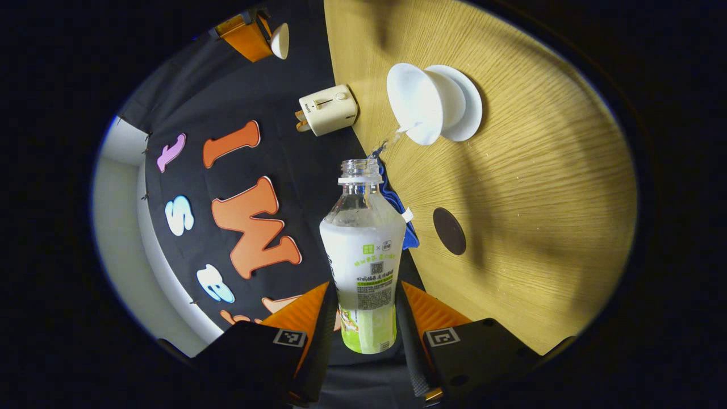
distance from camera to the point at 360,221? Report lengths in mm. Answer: Around 101 mm
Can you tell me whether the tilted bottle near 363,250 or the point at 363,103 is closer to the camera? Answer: The tilted bottle near 363,250
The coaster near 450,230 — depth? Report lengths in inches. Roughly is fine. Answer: Around 12 in
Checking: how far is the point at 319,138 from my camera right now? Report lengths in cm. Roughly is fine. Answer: Around 63 cm
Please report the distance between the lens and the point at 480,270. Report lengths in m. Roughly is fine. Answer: Around 0.23 m
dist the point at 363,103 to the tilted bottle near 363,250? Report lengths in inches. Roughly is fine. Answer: Around 19 in
